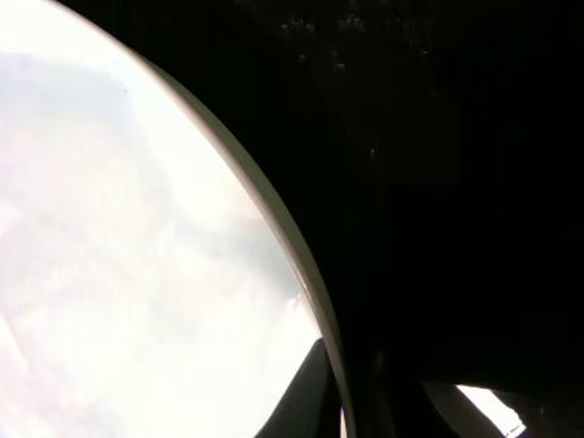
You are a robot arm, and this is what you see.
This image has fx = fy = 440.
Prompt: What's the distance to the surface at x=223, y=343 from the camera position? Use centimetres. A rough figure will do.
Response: about 11 centimeters

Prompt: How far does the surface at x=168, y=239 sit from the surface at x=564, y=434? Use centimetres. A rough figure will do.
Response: about 10 centimeters

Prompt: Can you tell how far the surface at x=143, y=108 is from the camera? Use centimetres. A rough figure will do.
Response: about 10 centimeters

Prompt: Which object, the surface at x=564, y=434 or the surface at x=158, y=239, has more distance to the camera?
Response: the surface at x=158, y=239

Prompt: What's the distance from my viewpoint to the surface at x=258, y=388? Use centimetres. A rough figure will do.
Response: about 11 centimeters

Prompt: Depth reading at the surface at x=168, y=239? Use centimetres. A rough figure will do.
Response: about 11 centimeters

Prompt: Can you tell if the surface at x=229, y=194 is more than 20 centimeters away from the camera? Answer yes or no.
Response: no

